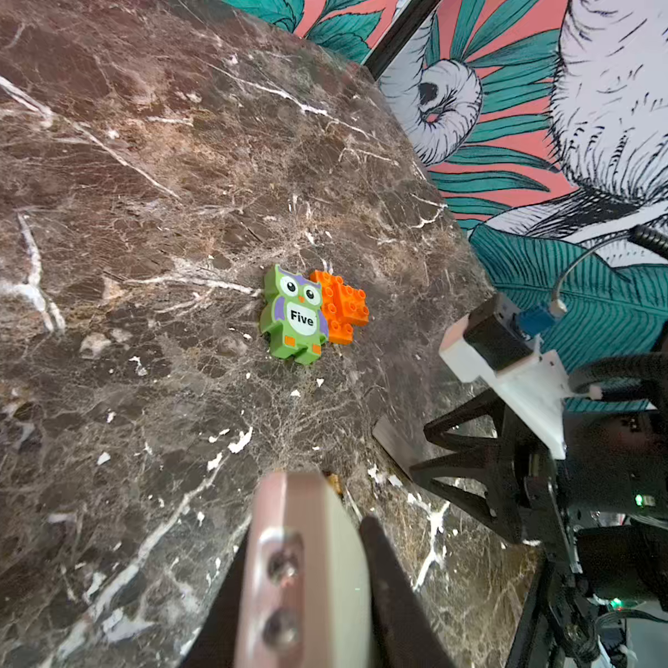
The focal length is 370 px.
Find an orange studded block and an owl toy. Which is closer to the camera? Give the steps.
Orange studded block: pixel (344, 309), depth ≈ 33.3 cm
Owl toy: pixel (292, 321), depth ≈ 28.9 cm
Depths: 28.9 < 33.3
Answer: owl toy
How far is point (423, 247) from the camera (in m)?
0.531
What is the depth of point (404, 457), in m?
0.327
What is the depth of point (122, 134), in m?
0.286
